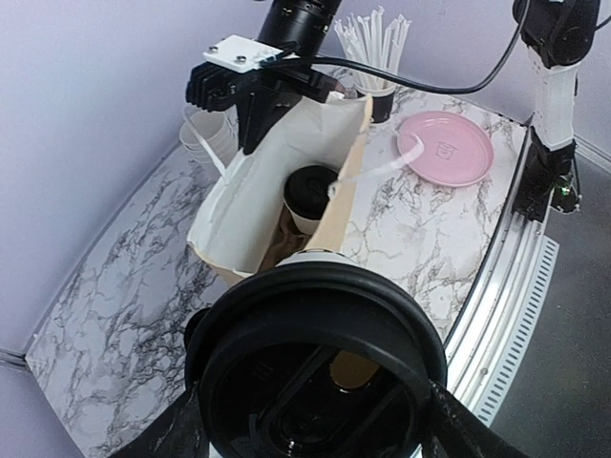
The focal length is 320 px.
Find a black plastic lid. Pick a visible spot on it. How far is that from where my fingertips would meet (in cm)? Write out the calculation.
Where the fingertips would meet: at (314, 403), depth ≈ 9.3 cm
Black plastic lid: at (306, 186), depth ≈ 43.1 cm
Forward = object depth - fingertip depth = 43.1 - 9.3 = 33.8 cm
Right of the fingertips ≈ -0.7 cm
Down from the fingertips ≈ -11.9 cm
Total distance = √(forward² + right² + down²) = √(33.8² + (-0.7)² + (-11.9)²) = 35.8 cm
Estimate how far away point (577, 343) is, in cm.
39.8
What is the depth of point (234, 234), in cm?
35.8
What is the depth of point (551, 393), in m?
0.374
